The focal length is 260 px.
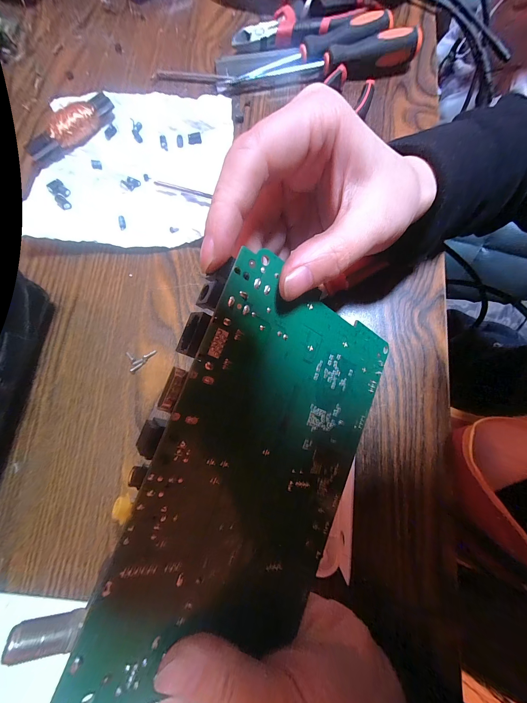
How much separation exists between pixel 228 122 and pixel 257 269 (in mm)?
257

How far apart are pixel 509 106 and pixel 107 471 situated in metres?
0.41

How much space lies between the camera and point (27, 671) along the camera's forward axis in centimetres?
18.0

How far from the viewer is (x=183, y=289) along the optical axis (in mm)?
231

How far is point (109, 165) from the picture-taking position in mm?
251

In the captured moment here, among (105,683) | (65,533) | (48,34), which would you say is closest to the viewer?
(105,683)

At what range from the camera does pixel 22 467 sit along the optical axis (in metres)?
0.20

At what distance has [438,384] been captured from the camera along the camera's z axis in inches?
8.33

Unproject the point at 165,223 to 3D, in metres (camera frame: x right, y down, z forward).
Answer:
(-0.090, -0.117, 0.240)

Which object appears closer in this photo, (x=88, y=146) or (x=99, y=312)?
(x=99, y=312)

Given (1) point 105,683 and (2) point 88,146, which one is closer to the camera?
(1) point 105,683

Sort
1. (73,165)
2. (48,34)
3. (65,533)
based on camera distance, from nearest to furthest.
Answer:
1. (65,533)
2. (73,165)
3. (48,34)

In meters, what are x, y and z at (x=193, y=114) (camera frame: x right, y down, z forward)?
(-0.069, -0.234, 0.258)

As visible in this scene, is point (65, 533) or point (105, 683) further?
point (65, 533)

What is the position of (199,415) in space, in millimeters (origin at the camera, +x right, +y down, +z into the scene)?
(-22, 22, 90)

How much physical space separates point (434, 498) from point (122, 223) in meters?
0.35

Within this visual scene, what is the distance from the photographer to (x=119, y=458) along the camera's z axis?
0.672ft

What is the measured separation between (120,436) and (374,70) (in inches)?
16.74

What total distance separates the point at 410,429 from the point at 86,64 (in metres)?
0.49

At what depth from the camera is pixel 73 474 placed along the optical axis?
0.20 m

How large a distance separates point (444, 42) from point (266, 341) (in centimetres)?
83.8

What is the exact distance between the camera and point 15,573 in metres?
0.19

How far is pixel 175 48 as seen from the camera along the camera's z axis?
0.922 feet
